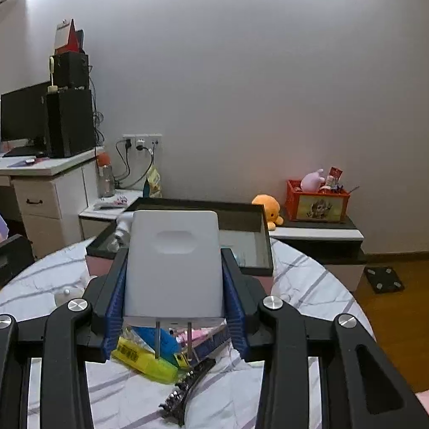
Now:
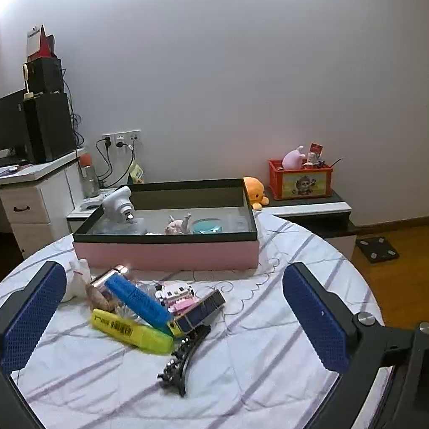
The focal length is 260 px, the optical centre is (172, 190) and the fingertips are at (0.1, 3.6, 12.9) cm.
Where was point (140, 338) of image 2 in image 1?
[146, 365]
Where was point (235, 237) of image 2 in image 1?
[250, 271]
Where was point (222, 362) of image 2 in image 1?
[223, 397]
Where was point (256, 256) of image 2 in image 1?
[269, 289]
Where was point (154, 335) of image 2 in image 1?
[159, 364]
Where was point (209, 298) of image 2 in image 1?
[217, 333]
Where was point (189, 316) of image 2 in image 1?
[197, 349]
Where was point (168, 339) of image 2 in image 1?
[173, 369]
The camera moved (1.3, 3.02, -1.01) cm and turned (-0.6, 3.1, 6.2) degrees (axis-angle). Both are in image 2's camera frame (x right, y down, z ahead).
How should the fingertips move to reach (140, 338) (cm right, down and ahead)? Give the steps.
Same point in image 1: (146, 365)
Lens distortion: too large to triangulate
Depth by eye ≈ 23.7 cm
Right of the camera ≈ -3.3 cm
Down from the camera ≈ 15.3 cm
From the fingertips = (right, down, depth) - fingertips = (-3.3, 15.3, 23.7) - (0.1, 3.6, 12.9) = (-3.4, 11.7, 10.8) cm
Between the fingers? no
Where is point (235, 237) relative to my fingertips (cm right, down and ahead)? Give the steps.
Same point in image 1: (250, 271)
Lens distortion: too large to triangulate
Depth by eye ≈ 33.3 cm
Right of the camera ≈ 8.3 cm
Down from the camera ≈ 6.2 cm
From the fingertips = (right, down, depth) - fingertips = (8.3, 6.2, 33.3) - (0.1, 3.6, 12.9) = (8.2, 2.6, 20.4) cm
Between the fingers? no
